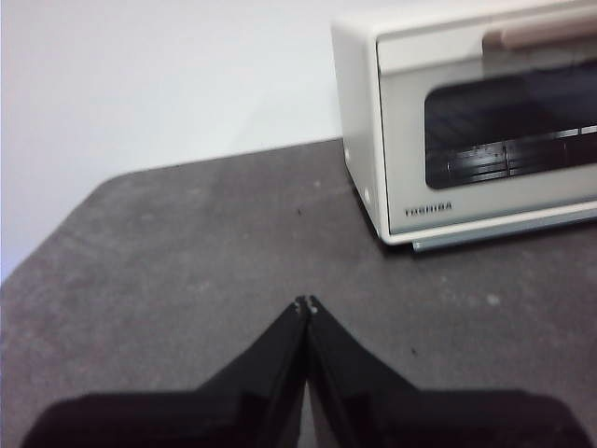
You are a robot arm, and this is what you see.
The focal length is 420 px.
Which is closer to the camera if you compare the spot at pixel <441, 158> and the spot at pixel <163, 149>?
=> the spot at pixel <441, 158>
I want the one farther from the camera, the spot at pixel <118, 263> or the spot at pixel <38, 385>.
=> the spot at pixel <118, 263>
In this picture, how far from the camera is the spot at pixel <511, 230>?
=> 38.6 centimetres
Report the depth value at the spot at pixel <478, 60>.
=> 31.0 centimetres
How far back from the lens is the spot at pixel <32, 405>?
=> 31.8 centimetres
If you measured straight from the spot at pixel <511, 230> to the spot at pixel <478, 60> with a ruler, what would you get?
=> 15.8 centimetres
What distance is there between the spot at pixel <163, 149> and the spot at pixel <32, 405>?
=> 51.7 centimetres
